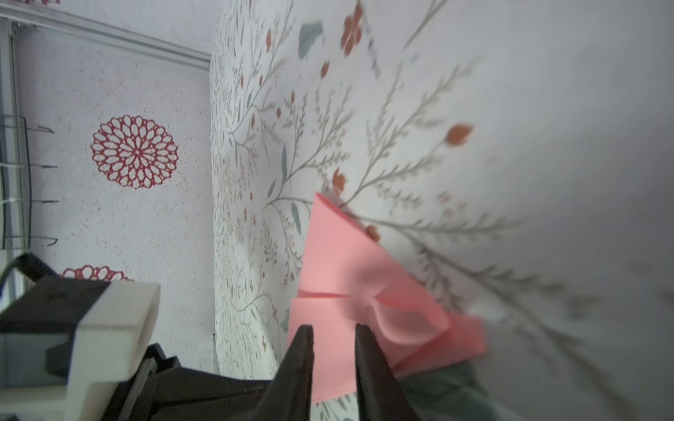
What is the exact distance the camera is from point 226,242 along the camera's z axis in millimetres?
424

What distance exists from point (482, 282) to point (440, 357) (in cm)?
2.6

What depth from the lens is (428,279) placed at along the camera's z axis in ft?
0.23

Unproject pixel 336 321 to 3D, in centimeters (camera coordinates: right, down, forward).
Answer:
(0.1, 5.2, 11.2)

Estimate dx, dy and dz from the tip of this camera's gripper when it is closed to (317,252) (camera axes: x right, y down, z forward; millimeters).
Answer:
(-8, -27, 30)

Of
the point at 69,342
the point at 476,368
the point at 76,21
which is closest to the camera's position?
the point at 476,368

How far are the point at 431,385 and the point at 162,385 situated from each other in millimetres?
159

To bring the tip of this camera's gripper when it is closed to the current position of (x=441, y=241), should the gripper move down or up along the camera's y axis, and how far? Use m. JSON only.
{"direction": "up", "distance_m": 0.040}

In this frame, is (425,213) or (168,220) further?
(168,220)

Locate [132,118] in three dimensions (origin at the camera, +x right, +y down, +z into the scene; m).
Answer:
(-0.503, -0.201, 0.581)

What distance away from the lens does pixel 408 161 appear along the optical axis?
0.252 ft

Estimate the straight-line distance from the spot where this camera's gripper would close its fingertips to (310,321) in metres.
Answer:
0.04

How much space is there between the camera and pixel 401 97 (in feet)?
0.26

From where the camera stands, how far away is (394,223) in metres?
0.08

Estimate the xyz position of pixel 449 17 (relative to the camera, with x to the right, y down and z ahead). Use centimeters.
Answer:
(3.1, -4.8, 6.4)

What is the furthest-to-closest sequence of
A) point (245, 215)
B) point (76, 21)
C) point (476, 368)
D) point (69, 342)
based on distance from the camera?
point (76, 21)
point (245, 215)
point (69, 342)
point (476, 368)

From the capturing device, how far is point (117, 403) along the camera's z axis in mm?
134

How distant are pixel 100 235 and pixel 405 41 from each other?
76.7 cm

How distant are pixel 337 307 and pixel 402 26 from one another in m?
0.11

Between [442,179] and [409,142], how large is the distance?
0.65 inches

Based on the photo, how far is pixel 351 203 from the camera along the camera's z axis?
0.10 meters

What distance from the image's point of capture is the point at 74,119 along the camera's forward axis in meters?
0.53

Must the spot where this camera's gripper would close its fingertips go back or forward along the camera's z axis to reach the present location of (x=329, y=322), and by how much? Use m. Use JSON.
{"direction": "forward", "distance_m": 0.022}

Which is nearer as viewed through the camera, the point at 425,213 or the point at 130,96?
the point at 425,213

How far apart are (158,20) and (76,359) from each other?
26.13 inches

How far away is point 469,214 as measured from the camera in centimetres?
6.1

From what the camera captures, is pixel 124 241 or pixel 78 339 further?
pixel 124 241
